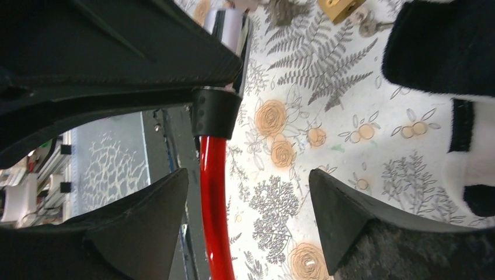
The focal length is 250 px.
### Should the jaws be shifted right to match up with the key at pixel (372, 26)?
yes

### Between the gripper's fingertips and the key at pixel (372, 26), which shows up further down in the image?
the gripper's fingertips

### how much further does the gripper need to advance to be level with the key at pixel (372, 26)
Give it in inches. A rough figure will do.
~5 inches

